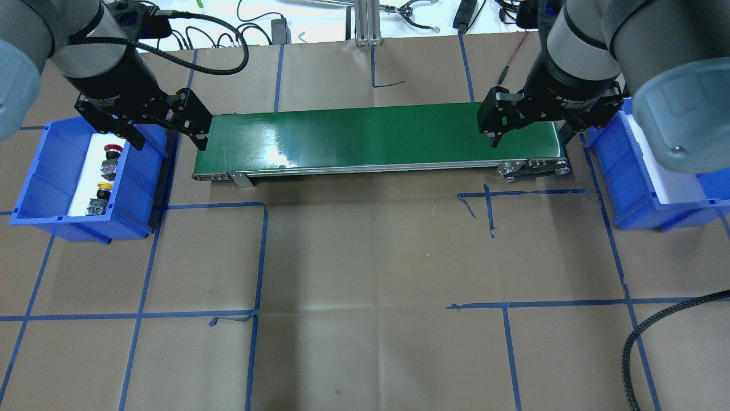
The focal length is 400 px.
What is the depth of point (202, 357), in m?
0.767
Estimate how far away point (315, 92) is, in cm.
101.5
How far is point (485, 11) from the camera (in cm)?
121.1
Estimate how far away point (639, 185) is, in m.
0.758
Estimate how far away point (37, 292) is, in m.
0.838
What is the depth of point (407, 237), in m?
0.842
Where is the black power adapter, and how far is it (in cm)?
(281, 35), 120.0 cm
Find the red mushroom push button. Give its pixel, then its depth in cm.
(113, 152), 89.9 cm
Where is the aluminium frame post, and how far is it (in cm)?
(366, 12), 97.4 cm
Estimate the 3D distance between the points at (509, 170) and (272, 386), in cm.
64.4
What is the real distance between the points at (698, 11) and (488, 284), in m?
0.633
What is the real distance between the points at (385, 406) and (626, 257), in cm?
56.0
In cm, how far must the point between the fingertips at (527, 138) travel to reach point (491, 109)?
11.1
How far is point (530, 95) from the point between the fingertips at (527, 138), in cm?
12.3
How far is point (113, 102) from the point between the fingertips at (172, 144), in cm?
14.0
